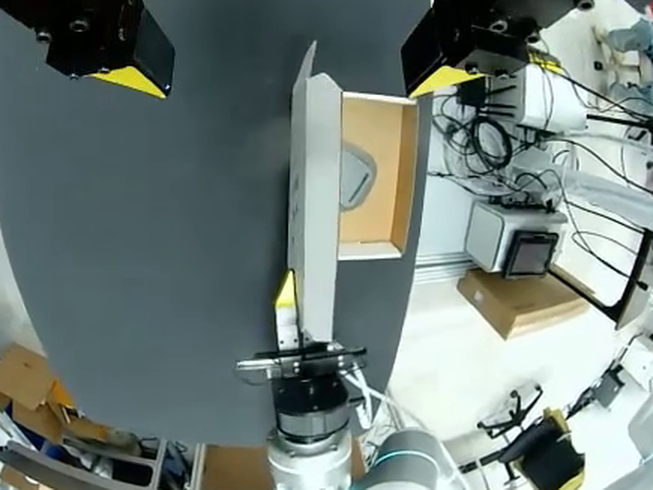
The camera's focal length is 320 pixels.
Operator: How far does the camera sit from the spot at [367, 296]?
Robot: Approximately 47.5cm.
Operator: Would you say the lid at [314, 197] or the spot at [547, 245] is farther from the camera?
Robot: The spot at [547, 245].
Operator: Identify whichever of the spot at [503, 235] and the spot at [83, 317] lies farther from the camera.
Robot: The spot at [503, 235].
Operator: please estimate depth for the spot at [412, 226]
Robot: Approximately 44.0cm.
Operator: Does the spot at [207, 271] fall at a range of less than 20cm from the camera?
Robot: No.
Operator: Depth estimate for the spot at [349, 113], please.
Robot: Approximately 36.1cm.
